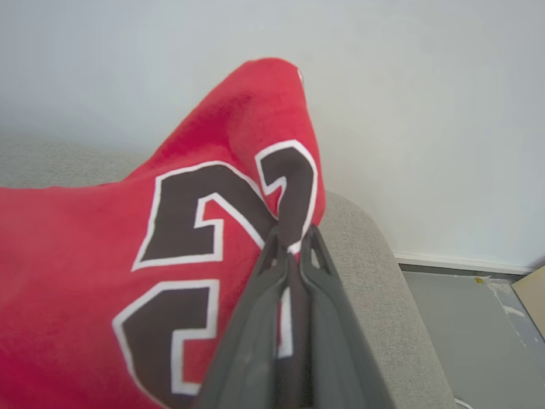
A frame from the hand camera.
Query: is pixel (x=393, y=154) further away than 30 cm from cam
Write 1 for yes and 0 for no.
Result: 1
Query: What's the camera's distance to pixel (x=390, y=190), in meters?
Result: About 0.488 m from the camera.
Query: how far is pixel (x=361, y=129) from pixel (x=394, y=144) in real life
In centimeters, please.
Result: About 6.4 cm, straight-line.
